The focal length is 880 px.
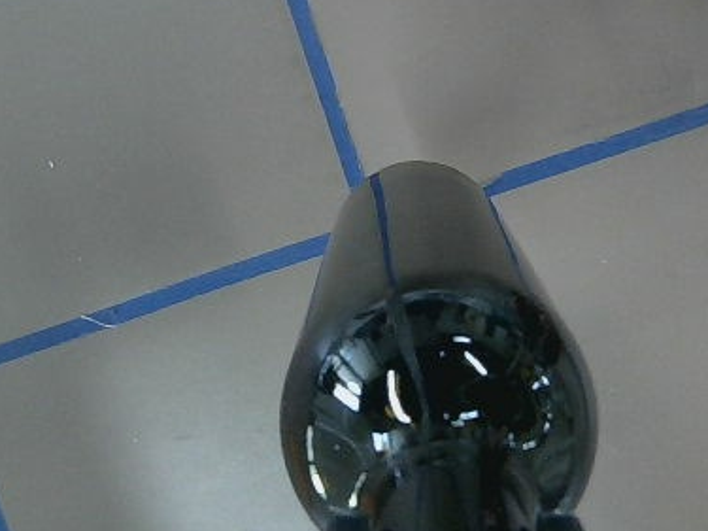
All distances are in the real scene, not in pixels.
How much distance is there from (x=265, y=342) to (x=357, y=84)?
0.466 feet

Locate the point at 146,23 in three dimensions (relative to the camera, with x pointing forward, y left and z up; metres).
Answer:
(0.446, 0.105, 0.122)

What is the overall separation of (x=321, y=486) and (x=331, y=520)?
2.4 centimetres

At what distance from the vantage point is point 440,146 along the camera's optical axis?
1.459ft

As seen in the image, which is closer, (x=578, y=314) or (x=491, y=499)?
(x=491, y=499)

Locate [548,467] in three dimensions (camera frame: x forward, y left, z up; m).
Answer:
(0.178, -0.040, -0.041)

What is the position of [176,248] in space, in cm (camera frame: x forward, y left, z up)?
(45.9, 9.2, 0.9)

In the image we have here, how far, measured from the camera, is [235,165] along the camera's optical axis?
0.452 metres

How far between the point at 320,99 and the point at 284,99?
1.8 cm

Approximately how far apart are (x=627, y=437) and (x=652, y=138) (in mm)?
156

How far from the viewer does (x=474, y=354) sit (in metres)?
0.176

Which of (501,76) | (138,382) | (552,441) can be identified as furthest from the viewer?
(138,382)

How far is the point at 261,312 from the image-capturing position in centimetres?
46.0

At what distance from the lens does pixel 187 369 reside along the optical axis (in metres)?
0.466

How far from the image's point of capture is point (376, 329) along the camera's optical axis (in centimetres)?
18.0

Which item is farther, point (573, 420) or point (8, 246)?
point (8, 246)

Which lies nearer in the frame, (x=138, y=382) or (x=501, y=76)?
(x=501, y=76)

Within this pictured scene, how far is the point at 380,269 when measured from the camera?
0.665 ft

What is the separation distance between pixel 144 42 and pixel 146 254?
108 millimetres

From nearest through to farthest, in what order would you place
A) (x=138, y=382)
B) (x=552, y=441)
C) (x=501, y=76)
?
(x=552, y=441), (x=501, y=76), (x=138, y=382)

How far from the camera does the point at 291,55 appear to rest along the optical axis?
444 mm

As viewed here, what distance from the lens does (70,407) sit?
1.549 ft

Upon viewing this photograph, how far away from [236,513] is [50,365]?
0.413ft
